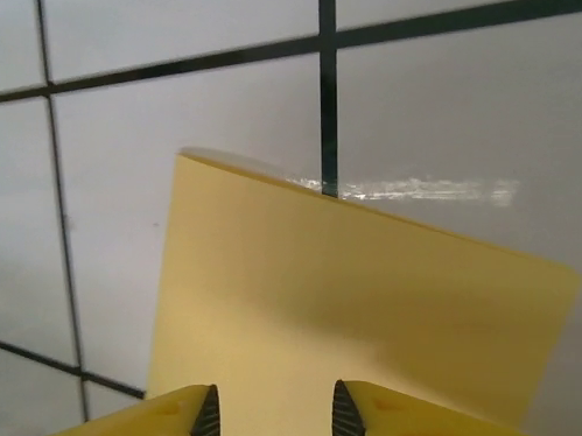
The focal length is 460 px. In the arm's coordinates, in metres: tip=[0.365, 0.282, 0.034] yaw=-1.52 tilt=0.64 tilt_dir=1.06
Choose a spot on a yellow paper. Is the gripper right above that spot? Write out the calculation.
Yellow paper: at (296, 289)
Going straight down, the gripper lands at: (325, 366)
Error right in the picture ~ -0.008 m
Error up in the picture ~ 0.018 m
Picture right, in the arm's axes = (cos(yaw), sin(yaw)) = (cos(-1.52), sin(-1.52)) = (0.051, -0.999)
Picture up, in the arm's axes = (-sin(yaw), cos(yaw)) = (0.999, 0.051)
Move = error right * picture right + error up * picture up = -0.008 * (0.051, -0.999) + 0.018 * (0.999, 0.051) = (0.018, 0.009) m
Target = tip + move = (0.365, 0.282) + (0.018, 0.009) = (0.383, 0.291) m
Distance to move = sqrt(0.018**2 + 0.009**2) = 0.02012 m
Lined up (within 0.02 m)? 0.02012 >= 0.02, so no
